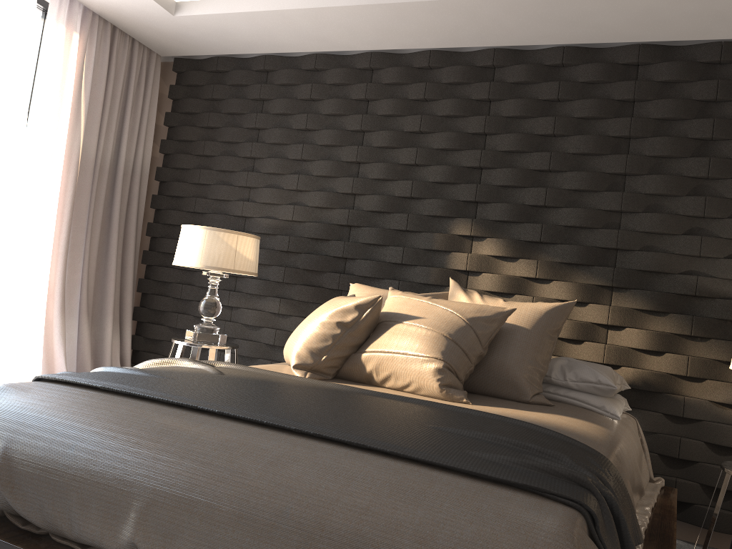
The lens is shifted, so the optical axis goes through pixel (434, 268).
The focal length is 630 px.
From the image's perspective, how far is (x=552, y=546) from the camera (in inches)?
49.2

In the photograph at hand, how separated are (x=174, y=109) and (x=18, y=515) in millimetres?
3448

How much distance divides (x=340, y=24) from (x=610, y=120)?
161cm

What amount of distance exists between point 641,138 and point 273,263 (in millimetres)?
2337

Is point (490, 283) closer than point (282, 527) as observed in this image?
No

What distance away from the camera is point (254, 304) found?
4.08m

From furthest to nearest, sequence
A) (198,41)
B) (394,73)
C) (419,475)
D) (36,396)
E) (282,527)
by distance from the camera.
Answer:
(198,41) → (394,73) → (36,396) → (419,475) → (282,527)

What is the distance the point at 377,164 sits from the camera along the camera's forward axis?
3.82 meters

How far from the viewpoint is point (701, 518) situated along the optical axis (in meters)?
2.99

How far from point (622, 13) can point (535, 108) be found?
673 millimetres

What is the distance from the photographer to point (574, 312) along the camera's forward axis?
3.34m

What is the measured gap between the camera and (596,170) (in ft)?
11.0

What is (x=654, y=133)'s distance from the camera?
327 centimetres

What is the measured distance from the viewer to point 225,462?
1.49 metres

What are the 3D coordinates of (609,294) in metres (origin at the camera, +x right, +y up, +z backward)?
(0.91, -0.14, -3.29)

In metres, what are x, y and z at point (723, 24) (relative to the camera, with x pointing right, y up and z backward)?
(1.39, 1.17, -3.03)

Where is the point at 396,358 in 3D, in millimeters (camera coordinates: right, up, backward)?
(-154, -357, -2490)

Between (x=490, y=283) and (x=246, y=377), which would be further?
(x=490, y=283)

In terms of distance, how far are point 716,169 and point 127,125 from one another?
145 inches

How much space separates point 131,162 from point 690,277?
3.66 meters

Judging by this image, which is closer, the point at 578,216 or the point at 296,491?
the point at 296,491

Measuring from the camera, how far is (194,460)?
1509 millimetres

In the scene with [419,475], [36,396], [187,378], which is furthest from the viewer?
[187,378]
